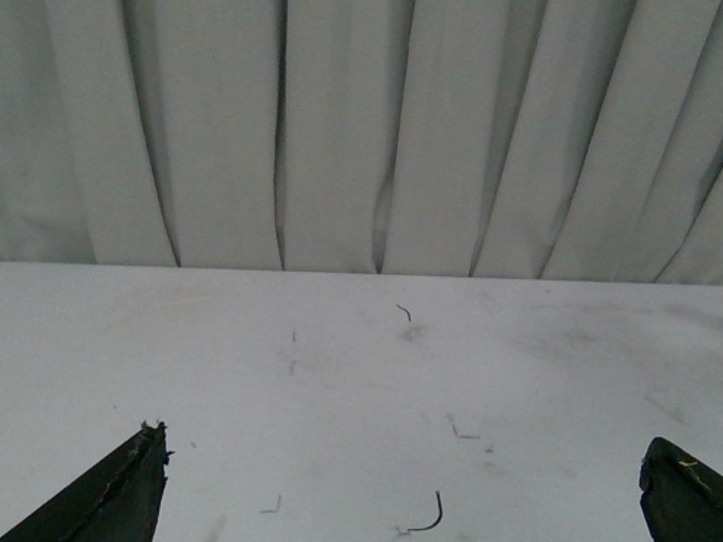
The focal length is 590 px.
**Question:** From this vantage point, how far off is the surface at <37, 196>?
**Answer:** 64.1 cm

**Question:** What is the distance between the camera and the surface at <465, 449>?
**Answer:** 45.0 cm

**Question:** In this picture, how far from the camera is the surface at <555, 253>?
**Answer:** 68.4 cm

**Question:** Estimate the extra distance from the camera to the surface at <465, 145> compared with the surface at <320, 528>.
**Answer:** 22.5 cm

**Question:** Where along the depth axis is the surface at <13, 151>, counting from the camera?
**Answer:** 60.7 cm

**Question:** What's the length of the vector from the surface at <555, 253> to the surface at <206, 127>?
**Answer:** 41.1 cm

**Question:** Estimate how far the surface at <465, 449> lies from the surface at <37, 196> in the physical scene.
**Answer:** 53.0 cm

